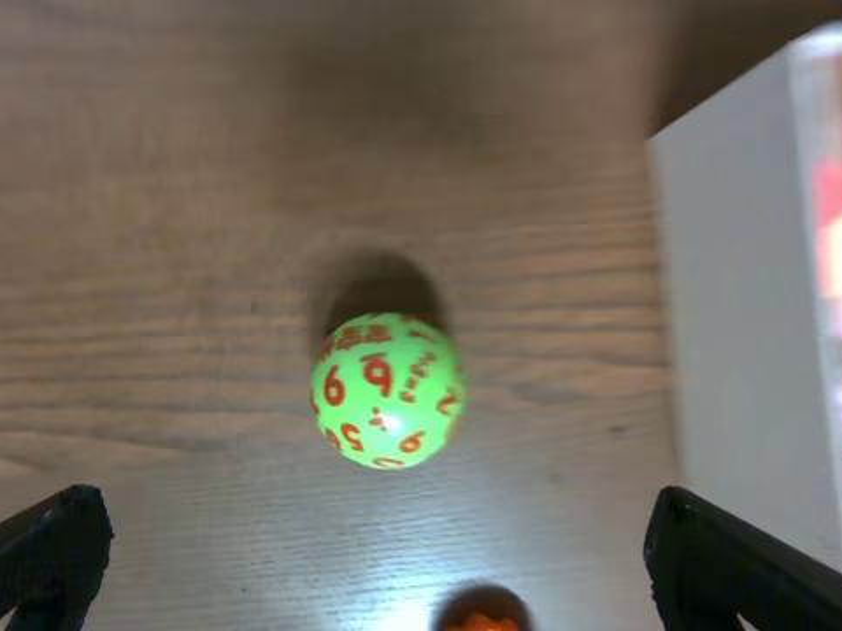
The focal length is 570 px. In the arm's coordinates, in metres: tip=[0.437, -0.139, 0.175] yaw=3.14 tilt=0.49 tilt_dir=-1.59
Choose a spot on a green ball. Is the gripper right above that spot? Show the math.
Green ball: at (388, 382)
Spot straight below the gripper: (362, 415)
Gap right in the image ≈ 0.010 m
Gap up in the image ≈ 0.012 m
Image right, in the arm's axes = (cos(yaw), sin(yaw)) = (cos(3.14), sin(3.14)) = (-1.000, 0.002)
Image up, in the arm's axes = (-sin(yaw), cos(yaw)) = (-0.002, -1.000)
Move = gap right × image right + gap up × image up = 0.010 × (-1.000, 0.002) + 0.012 × (-0.002, -1.000) = (-0.010, -0.012) m
Goal = tip + move = (0.437, -0.139) + (-0.010, -0.012) = (0.427, -0.151) m
Length of the move = √((-0.010)² + (-0.012)²) = 0.016 m
Lined up (within 0.02 m)? 0.016 < 0.02, so yes
